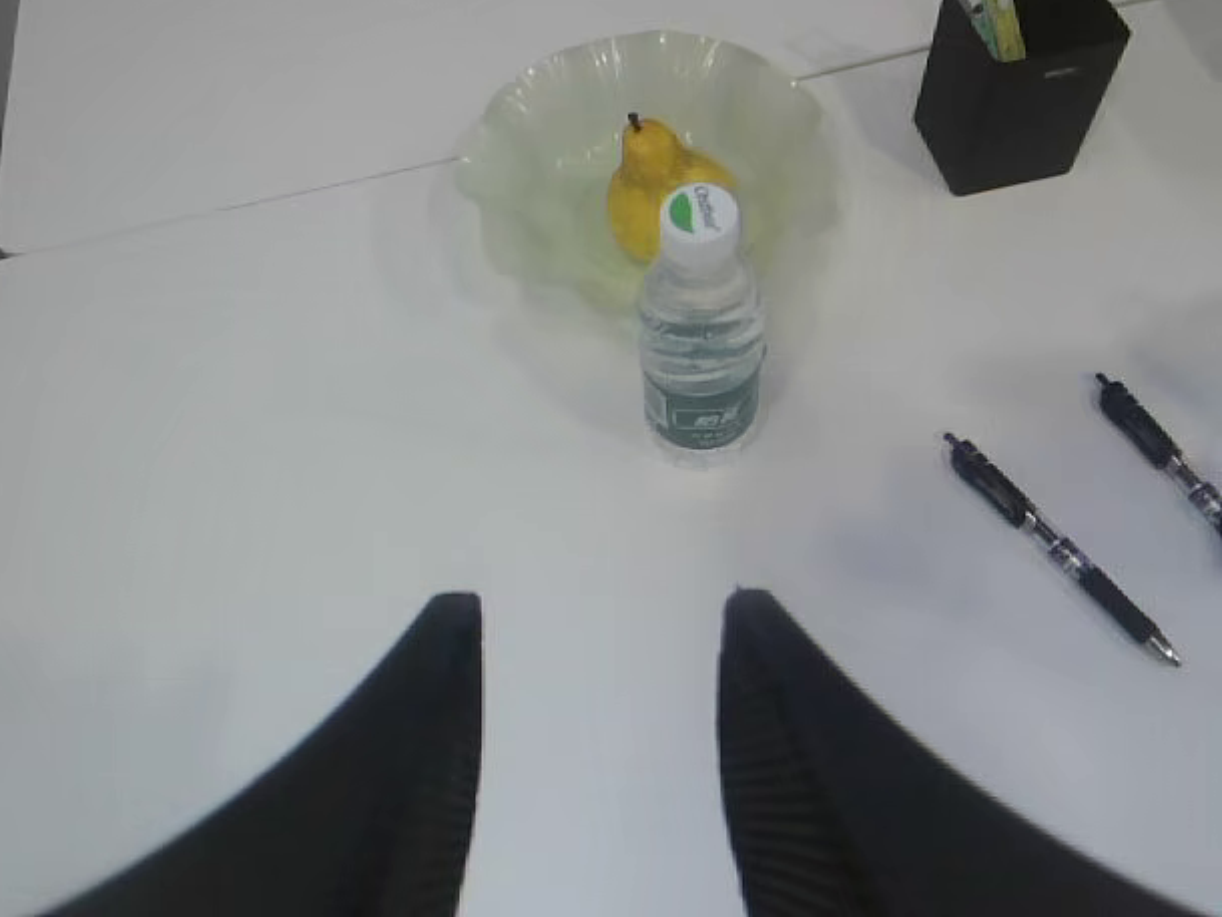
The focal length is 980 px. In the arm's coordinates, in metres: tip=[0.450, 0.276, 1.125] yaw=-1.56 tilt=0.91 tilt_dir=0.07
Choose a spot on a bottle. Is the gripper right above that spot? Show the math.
Bottle: pixel (703, 346)
Where the gripper would land: (655, 906)
Error right in the image ≈ 0.030 m
Error up in the image ≈ 0.207 m
Image right, in the arm's axes = (cos(yaw), sin(yaw)) = (cos(-1.56), sin(-1.56)) = (0.011, -1.000)
Image up, in the arm's axes = (-sin(yaw), cos(yaw)) = (1.000, 0.011)
Move = error right × image right + error up × image up = 0.030 × (0.011, -1.000) + 0.207 × (1.000, 0.011) = (0.207, -0.028) m
Target = tip + move = (0.450, 0.276) + (0.207, -0.028) = (0.657, 0.248) m
Distance to move = √(0.207² + (-0.028)²) = 0.209 m
Lined up (within 0.02 m)? 0.209 ≥ 0.02, so no
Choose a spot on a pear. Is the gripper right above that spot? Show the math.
Pear: pixel (657, 163)
Where the gripper would land: (655, 906)
Error right in the image ≈ 0.015 m
Error up in the image ≈ 0.354 m
Image right, in the arm's axes = (cos(yaw), sin(yaw)) = (cos(-1.56), sin(-1.56)) = (0.011, -1.000)
Image up, in the arm's axes = (-sin(yaw), cos(yaw)) = (1.000, 0.011)
Move = error right × image right + error up × image up = 0.015 × (0.011, -1.000) + 0.354 × (1.000, 0.011) = (0.354, -0.011) m
Target = tip + move = (0.450, 0.276) + (0.354, -0.011) = (0.804, 0.265) m
Distance to move = √(0.354² + (-0.011)²) = 0.354 m
Lined up (within 0.02 m)? 0.354 ≥ 0.02, so no
